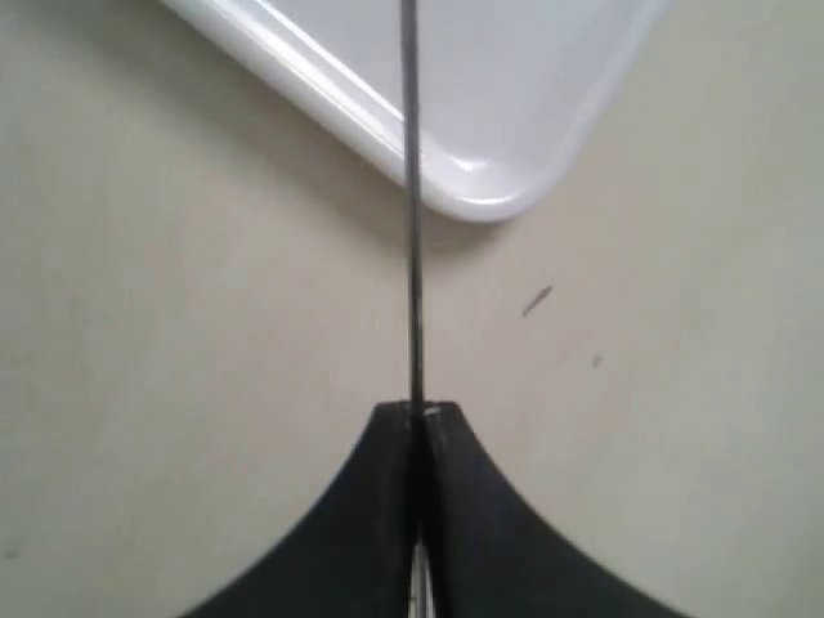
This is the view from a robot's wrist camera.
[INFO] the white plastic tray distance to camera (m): 0.19
